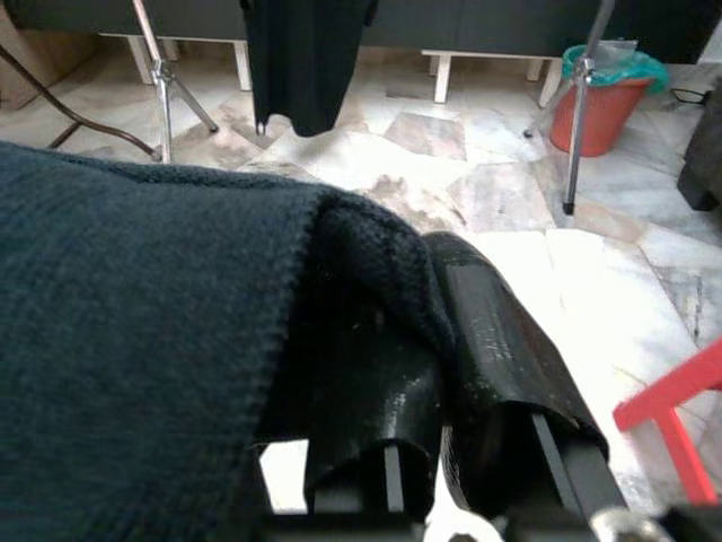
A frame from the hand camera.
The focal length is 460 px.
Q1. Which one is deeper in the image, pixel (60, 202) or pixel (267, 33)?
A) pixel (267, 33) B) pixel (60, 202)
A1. A) pixel (267, 33)

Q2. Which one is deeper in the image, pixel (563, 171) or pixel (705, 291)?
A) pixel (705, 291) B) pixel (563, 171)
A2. B) pixel (563, 171)

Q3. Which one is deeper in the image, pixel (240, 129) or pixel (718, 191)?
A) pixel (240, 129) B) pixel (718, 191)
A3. A) pixel (240, 129)

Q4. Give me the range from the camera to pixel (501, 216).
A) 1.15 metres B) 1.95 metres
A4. A) 1.15 metres

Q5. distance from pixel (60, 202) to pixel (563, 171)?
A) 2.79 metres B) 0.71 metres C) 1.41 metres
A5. C) 1.41 metres

